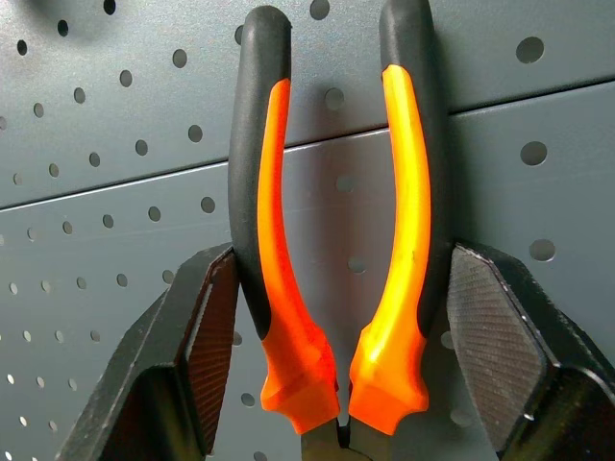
Need depth of the spot at pixel (501, 446) from the camera. Round it.
7 centimeters.
The spot at pixel (380, 373) is how far from the spot at pixel (409, 277)? Round it.
2 centimeters.
Work out how far the spot at pixel (54, 305) is from the spot at pixel (382, 39). Round it.
18 centimeters.
How far is the spot at pixel (337, 439) from me, looking through this camera? Round it.
9 centimeters.
Which has the larger distance to the camera, the spot at pixel (40, 342) or the spot at pixel (380, 373)?
The spot at pixel (40, 342).
